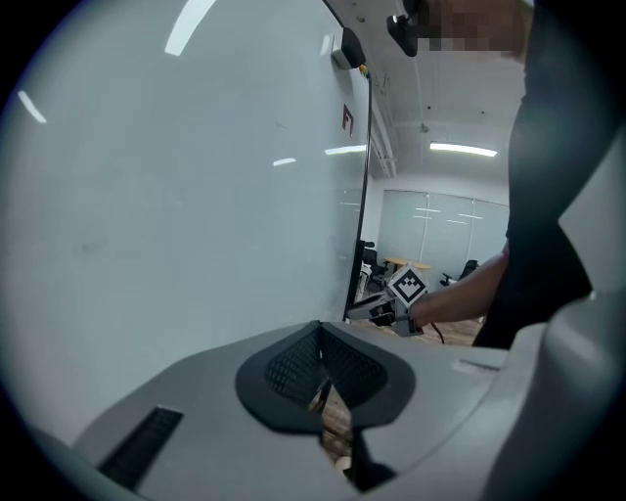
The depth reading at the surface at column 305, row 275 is 0.22 metres.
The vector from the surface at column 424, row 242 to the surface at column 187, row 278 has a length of 3.84 metres.
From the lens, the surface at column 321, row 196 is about 0.21 metres away.
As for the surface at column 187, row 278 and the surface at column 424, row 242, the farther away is the surface at column 424, row 242.
